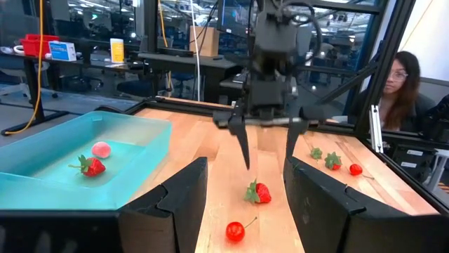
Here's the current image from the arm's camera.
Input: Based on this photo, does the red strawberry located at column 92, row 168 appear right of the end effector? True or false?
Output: False
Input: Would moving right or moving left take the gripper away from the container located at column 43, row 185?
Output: Right
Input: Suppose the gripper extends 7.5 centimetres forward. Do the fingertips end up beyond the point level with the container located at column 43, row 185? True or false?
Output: False
